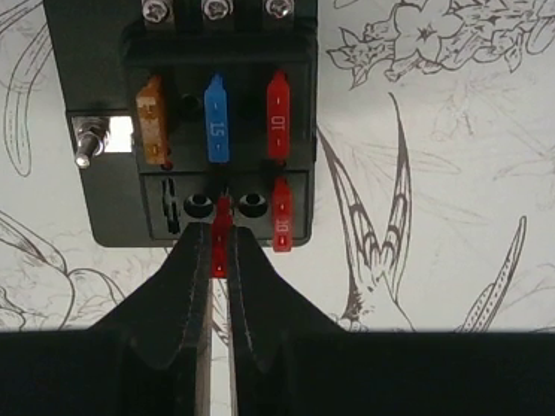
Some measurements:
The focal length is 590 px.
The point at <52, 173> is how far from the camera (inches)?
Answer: Along the camera's viewing axis, the point at <52, 173> is 7.0 inches out.
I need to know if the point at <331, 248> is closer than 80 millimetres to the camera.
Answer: Nope
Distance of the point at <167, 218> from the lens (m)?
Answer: The point at <167, 218> has a depth from the camera of 0.162 metres.
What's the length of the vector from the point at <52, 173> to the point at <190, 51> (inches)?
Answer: The point at <52, 173> and the point at <190, 51> are 2.8 inches apart.
